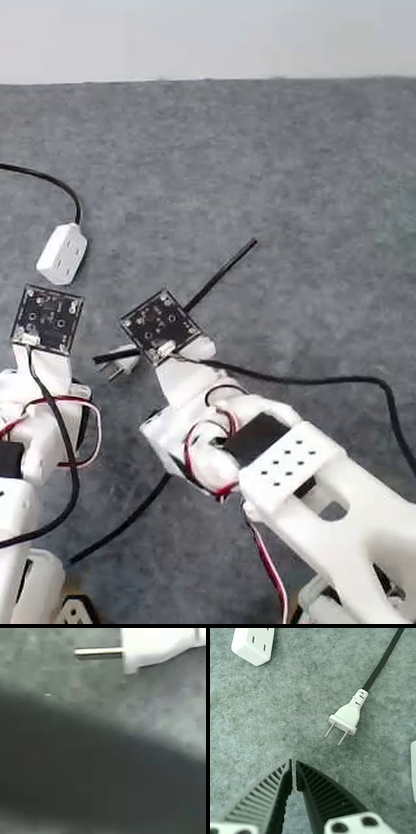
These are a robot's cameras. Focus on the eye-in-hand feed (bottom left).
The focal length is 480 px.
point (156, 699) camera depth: 17.7 cm.
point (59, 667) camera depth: 18.2 cm.
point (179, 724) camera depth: 17.3 cm.
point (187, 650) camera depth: 18.1 cm.
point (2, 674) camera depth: 18.3 cm.
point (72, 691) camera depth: 17.9 cm.
